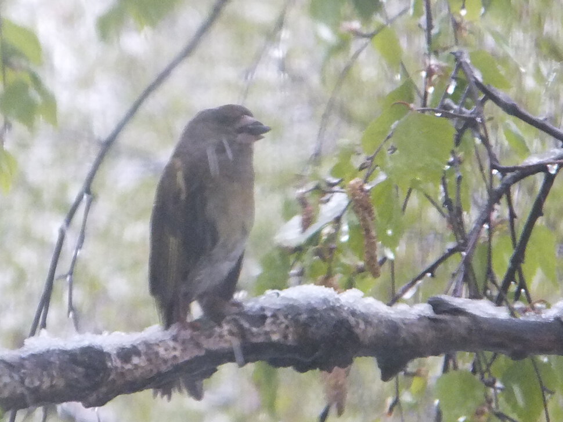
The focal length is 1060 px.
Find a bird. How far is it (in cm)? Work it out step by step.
Location: (204, 218)
Opposite edges: (169, 394), (227, 104)
Size in the image = √((227 - 169)² + (394 - 104)²) = 296 px
Actual size ≈ 15.5 cm
Depth = focal length × actual size / size in the image = 1060 × 15.5 / 296 = 55.5 cm
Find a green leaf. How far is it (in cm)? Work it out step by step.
Location: (419, 151)
Opposite edges: (399, 186), (438, 117)
Size in the image = √((438 - 399)² + (186 - 117)²) = 79 px
Actual size ≈ 3.3 cm
Depth = focal length × actual size / size in the image = 1060 × 3.3 / 79 = 44.3 cm
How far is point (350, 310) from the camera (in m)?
0.477
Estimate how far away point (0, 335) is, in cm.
68.1
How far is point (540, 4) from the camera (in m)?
0.598
